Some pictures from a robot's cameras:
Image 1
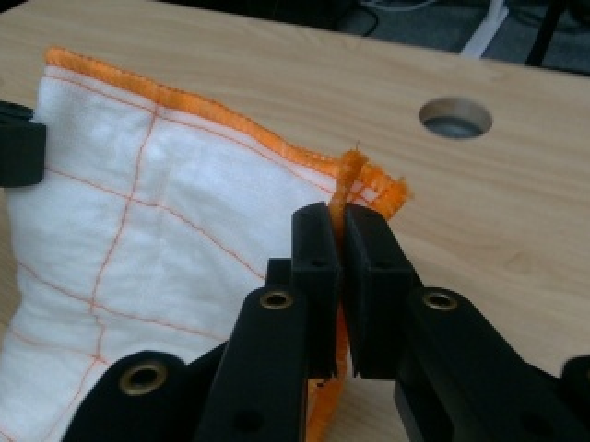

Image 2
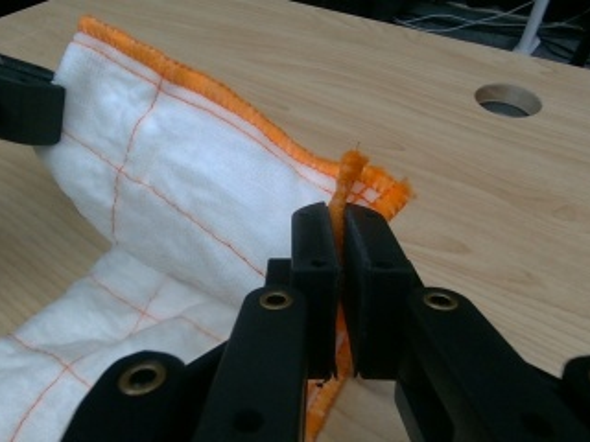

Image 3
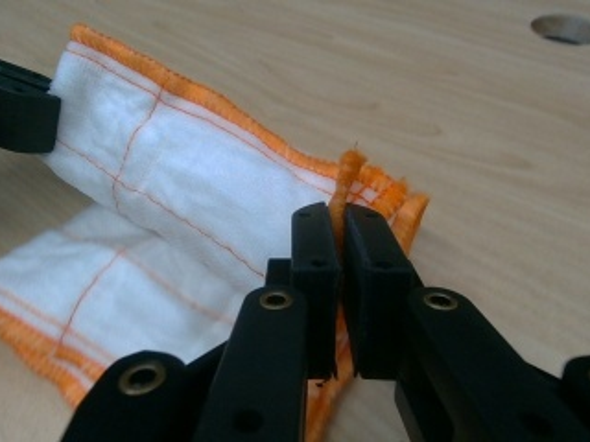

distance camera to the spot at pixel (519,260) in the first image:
21 cm.
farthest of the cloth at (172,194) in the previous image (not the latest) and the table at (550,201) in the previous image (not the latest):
The table.
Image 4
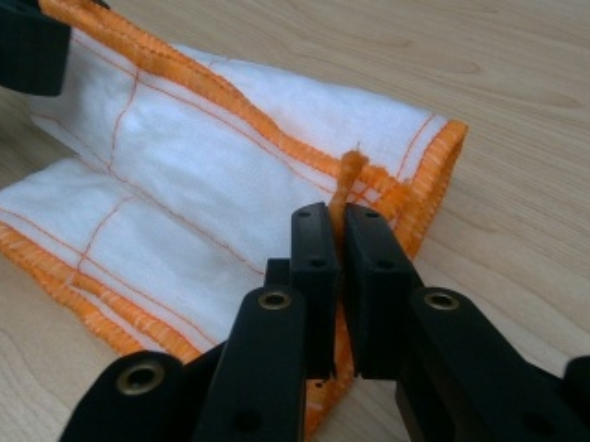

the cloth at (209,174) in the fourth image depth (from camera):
12 cm.
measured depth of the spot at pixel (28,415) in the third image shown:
14 cm.
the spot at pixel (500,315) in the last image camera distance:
13 cm.
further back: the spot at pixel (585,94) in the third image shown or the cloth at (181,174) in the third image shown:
The spot at pixel (585,94) in the third image shown.
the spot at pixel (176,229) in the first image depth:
13 cm.
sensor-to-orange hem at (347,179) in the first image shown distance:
11 cm.
